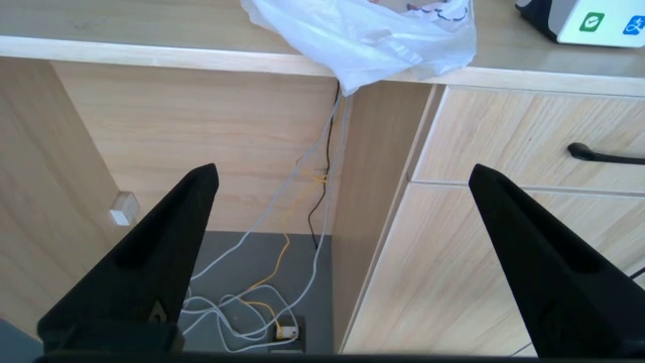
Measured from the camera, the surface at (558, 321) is nine centimetres away.
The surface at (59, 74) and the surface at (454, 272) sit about ninety-eight centimetres from each other.
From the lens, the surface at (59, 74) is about eighty-one centimetres away.
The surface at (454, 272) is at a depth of fifty-five centimetres.
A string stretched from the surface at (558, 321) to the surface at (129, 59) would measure thirty-two centimetres.
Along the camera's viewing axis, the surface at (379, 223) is fifty-three centimetres out.
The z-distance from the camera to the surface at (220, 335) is one hundred five centimetres.
